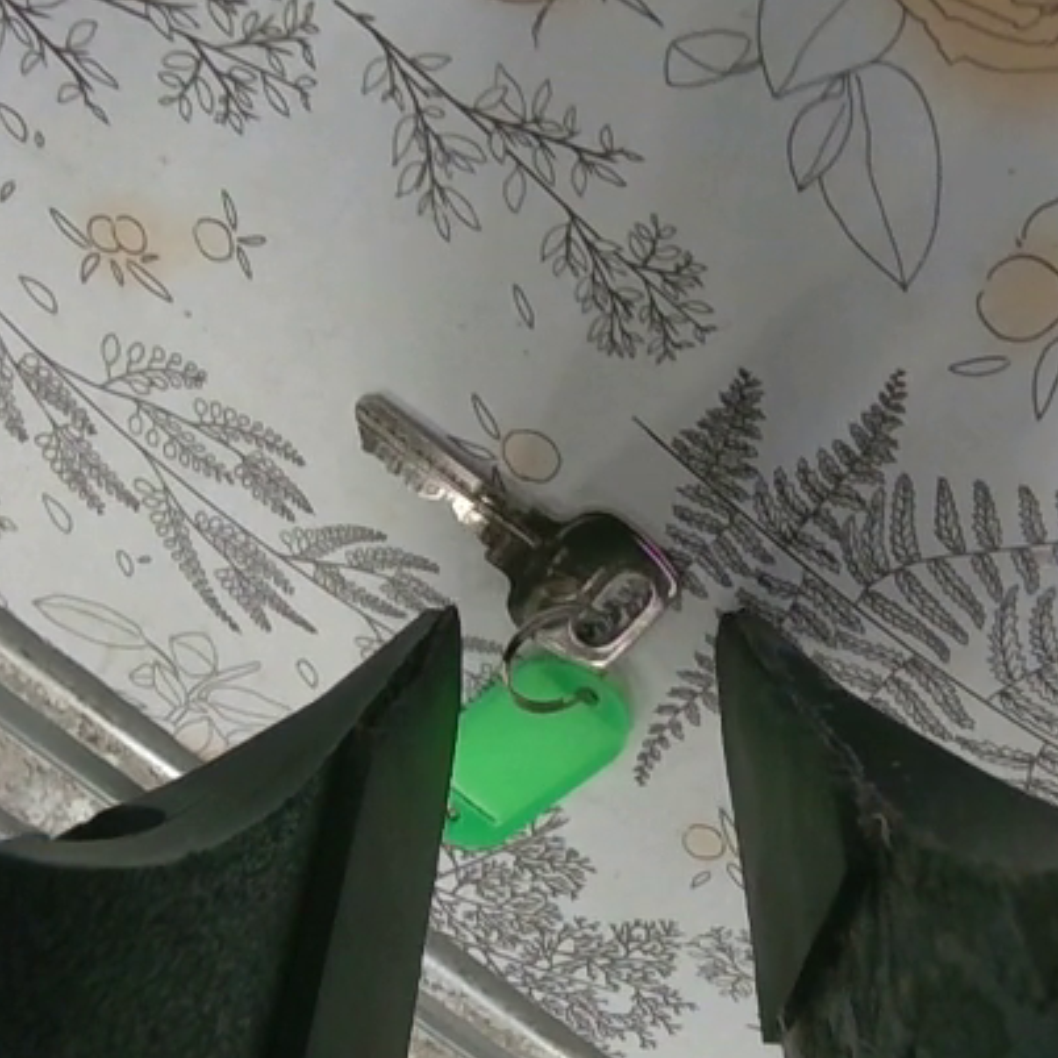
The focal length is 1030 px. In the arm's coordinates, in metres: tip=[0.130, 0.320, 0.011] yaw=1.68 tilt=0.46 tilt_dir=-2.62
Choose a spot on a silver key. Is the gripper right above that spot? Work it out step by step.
Silver key: at (590, 569)
Going straight down, the gripper lands at: (597, 617)
Gap right in the picture ≈ -0.001 m
Gap up in the picture ≈ 0.008 m
Picture right, in the arm's axes = (cos(yaw), sin(yaw)) = (cos(1.68), sin(1.68)) = (-0.109, 0.994)
Picture up, in the arm's axes = (-sin(yaw), cos(yaw)) = (-0.994, -0.109)
Move = gap right × picture right + gap up × picture up = -0.001 × (-0.109, 0.994) + 0.008 × (-0.994, -0.109) = (-0.008, -0.002) m
New position = tip + move = (0.130, 0.320) + (-0.008, -0.002) = (0.122, 0.318) m
Length of the move = √((-0.008)² + (-0.002)²) = 0.008 m
Lined up (within 0.02 m)? 0.008 < 0.02, so yes
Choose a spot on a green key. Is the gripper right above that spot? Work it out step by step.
Green key: at (519, 761)
Going straight down, the gripper lands at: (597, 617)
Gap right in the picture ≈ -0.013 m
Gap up in the picture ≈ -0.029 m
Picture right, in the arm's axes = (cos(yaw), sin(yaw)) = (cos(1.68), sin(1.68)) = (-0.109, 0.994)
Picture up, in the arm's axes = (-sin(yaw), cos(yaw)) = (-0.994, -0.109)
Move = gap right × picture right + gap up × picture up = -0.013 × (-0.109, 0.994) + (-0.029) × (-0.994, -0.109) = (0.030, -0.010) m
New position = tip + move = (0.130, 0.320) + (0.030, -0.010) = (0.160, 0.310) m
Length of the move = √(0.030² + (-0.010)²) = 0.032 m
Lined up (within 0.02 m)? 0.032 ≥ 0.02, so no
